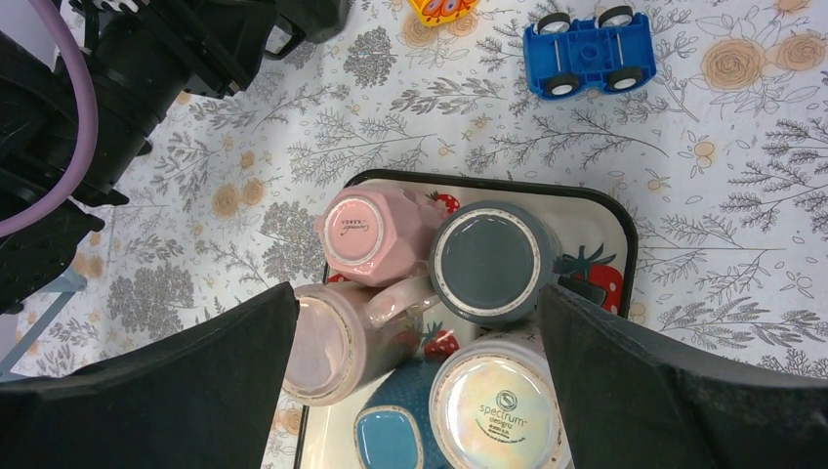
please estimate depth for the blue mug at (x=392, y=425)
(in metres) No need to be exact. Around 0.28 metres.
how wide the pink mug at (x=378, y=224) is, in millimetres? Around 79 millimetres.
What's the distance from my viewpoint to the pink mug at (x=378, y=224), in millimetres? Around 283 millimetres.
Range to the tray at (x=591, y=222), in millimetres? Around 334 millimetres.
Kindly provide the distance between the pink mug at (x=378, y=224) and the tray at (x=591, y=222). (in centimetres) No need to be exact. Around 17 centimetres.
